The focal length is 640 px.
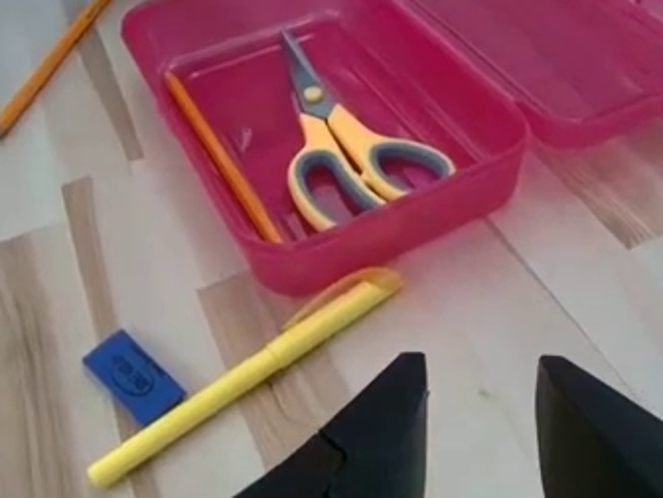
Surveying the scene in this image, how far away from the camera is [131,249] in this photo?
31.2 centimetres

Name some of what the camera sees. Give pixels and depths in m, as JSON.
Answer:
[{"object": "yellow pen-like stick", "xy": [245, 376], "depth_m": 0.247}, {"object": "yellow-handled scissors", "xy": [338, 133], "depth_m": 0.327}]

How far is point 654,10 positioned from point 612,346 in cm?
24.9

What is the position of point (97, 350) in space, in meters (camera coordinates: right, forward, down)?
(-0.092, 0.267, 0.041)

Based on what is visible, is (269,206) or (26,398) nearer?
(26,398)

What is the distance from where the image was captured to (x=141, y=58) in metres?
0.384

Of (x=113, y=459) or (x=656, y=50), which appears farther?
(x=656, y=50)

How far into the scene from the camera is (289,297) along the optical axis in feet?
0.918

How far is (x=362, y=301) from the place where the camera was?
0.263 metres

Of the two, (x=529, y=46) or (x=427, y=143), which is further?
(x=529, y=46)

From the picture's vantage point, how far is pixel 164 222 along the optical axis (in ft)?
1.055

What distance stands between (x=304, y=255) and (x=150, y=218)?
102 mm

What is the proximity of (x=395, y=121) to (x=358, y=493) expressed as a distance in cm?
30.0

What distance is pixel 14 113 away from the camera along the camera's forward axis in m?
0.396

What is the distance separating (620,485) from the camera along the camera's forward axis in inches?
2.45

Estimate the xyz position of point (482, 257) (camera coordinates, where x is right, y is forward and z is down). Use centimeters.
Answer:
(6.8, 28.0, 0.4)

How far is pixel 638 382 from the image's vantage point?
0.228 m

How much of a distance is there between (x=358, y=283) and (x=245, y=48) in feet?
0.662
